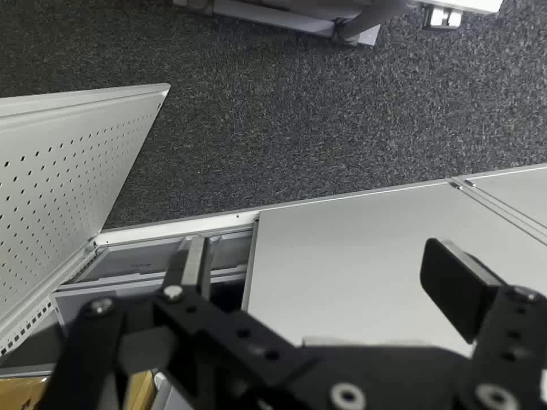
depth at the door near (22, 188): 24.4in
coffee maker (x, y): not in view
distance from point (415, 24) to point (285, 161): 21.5in
